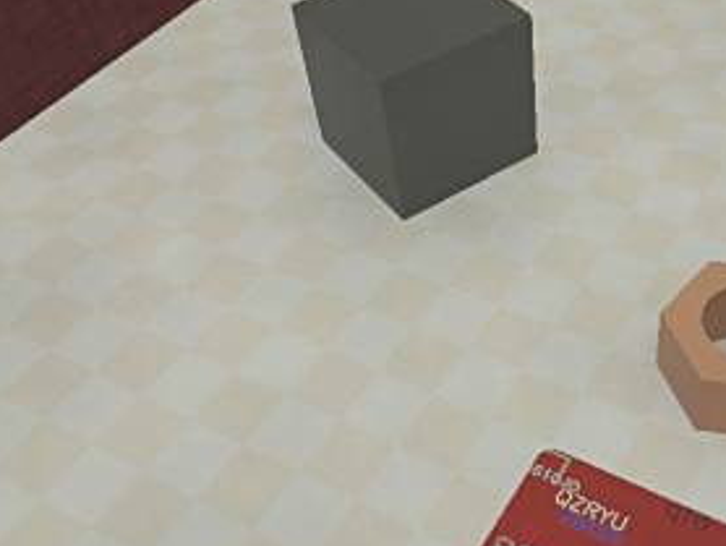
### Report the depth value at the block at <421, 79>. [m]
0.226 m

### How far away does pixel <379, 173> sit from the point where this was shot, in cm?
24.9 cm

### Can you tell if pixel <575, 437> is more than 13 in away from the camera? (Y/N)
N

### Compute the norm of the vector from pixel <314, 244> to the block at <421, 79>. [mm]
50 mm

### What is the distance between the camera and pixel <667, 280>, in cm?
22.2 cm

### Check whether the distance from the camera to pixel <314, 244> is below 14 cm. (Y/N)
N

